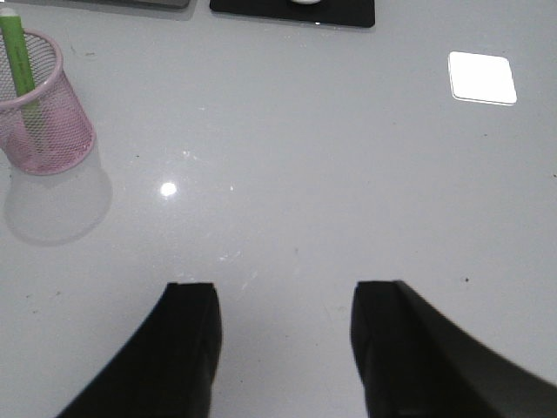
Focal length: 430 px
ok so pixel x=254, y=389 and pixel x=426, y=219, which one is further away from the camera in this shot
pixel x=426, y=219
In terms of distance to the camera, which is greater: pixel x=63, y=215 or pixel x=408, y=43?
pixel x=408, y=43
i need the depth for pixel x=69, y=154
40.0 cm
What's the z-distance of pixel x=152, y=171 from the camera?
41.5 cm
